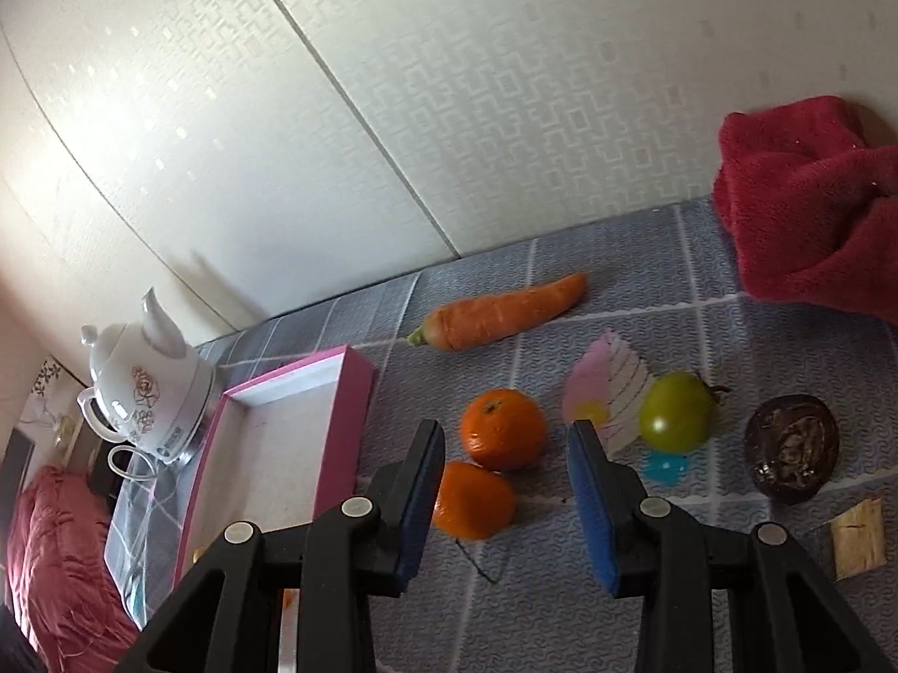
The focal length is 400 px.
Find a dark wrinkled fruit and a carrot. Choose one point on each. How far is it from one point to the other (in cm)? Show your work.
Dark wrinkled fruit: at (792, 434), depth ≈ 11.8 cm
Carrot: at (471, 322), depth ≈ 23.3 cm
Gap across the image ≈ 13.3 cm
Depth gap = 23.3 - 11.8 = 11.5 cm
Straight-line distance = √(gap across the image² + depth gap²) = √(13.3² + 11.5²) = 17.6 cm
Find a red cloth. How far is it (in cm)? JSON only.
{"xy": [814, 227], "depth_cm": 13.6}
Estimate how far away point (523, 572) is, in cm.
15.3
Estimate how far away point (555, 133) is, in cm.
23.5
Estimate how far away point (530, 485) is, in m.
0.18
